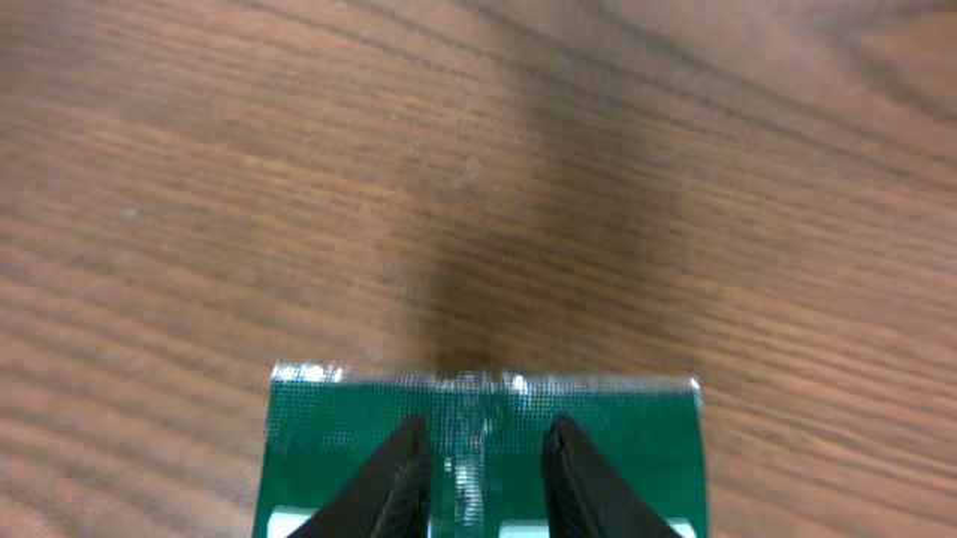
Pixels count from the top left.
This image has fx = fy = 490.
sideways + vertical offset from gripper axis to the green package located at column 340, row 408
45 mm left, 37 mm down
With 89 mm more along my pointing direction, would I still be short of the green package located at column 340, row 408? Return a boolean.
False
